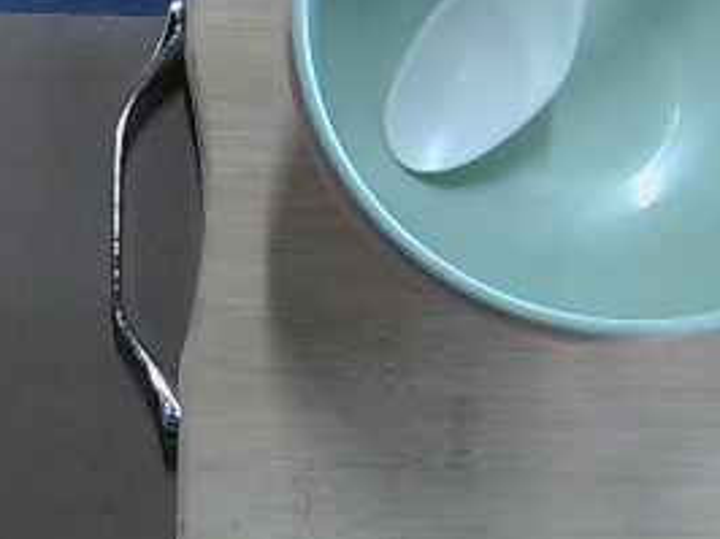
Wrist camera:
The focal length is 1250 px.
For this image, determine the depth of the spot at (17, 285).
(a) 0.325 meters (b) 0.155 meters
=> a
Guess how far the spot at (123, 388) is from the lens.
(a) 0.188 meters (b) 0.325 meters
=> b
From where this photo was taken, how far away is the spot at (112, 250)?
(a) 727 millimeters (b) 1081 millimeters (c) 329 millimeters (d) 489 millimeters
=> c
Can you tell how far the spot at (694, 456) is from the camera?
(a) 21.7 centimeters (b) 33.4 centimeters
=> b
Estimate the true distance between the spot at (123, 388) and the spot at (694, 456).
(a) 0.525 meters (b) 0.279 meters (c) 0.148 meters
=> c
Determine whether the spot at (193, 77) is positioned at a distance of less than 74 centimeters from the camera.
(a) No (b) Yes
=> b
